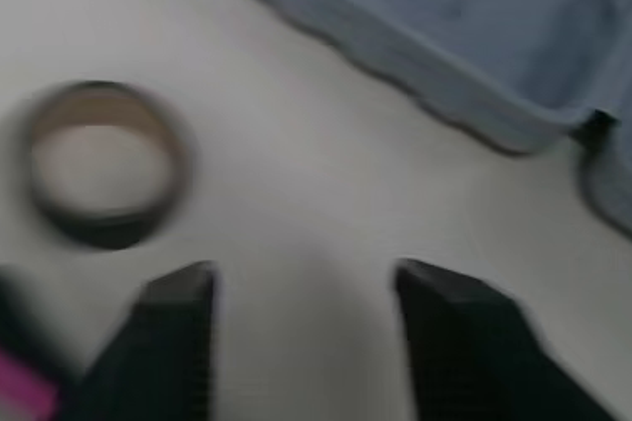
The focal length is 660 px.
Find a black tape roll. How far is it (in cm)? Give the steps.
Position in the image: (76, 106)
Endpoints: (24, 165), (190, 165)
Span in the image = 190 - 24 = 166 px
Actual span ≈ 3.9 cm
Distance from the camera = focal length × actual span / span in the image = 660 × 3.9 / 166 = 15.5 cm
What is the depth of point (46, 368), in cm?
12.2
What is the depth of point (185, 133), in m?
0.174
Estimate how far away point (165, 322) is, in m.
0.074
